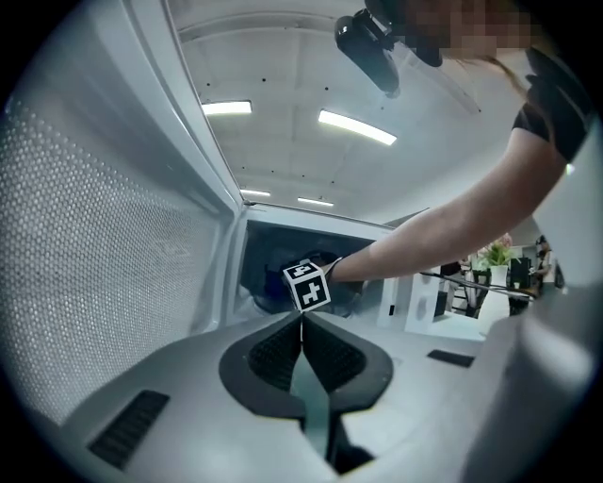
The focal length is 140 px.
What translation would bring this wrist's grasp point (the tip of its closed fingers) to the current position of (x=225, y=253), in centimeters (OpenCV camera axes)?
(-11.7, -3.7, 7.9)

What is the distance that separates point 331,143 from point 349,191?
2.359 meters

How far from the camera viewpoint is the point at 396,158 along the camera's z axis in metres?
2.859

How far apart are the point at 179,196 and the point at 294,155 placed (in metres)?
4.537

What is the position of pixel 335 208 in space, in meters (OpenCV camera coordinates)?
(1.389, -1.374, 5.632)

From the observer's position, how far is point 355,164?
146.84 inches

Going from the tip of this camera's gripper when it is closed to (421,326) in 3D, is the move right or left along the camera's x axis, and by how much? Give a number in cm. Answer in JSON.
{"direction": "right", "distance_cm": 25.6}

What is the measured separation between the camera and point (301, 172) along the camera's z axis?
15.236 ft

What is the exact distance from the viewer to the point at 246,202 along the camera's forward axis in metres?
0.245

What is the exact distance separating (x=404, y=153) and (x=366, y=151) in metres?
0.964

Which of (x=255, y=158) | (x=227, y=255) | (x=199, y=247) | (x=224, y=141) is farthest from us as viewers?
(x=255, y=158)

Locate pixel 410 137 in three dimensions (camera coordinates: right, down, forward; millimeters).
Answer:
(2189, -2111, 2072)

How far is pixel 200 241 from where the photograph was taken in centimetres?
13.6

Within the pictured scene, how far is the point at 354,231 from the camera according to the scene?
0.266 m

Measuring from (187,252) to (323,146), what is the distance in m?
4.182

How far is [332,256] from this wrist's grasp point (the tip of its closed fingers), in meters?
0.255

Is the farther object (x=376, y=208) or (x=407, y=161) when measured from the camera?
(x=376, y=208)

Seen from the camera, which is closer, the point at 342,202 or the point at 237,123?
the point at 237,123

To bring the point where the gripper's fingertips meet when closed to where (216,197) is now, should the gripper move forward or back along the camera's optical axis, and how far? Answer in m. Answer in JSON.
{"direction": "forward", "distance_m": 0.022}

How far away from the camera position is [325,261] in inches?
13.72

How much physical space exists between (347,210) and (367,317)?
5.878 m

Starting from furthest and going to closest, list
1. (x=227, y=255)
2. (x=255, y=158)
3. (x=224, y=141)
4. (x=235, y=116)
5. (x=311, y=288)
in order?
(x=255, y=158)
(x=224, y=141)
(x=235, y=116)
(x=311, y=288)
(x=227, y=255)

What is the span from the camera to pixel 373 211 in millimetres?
4419

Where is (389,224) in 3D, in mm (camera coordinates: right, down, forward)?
(2504, -503, 3677)

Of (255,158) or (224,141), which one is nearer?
(224,141)

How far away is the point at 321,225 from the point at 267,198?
569.6 centimetres

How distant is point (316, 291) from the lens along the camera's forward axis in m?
0.244
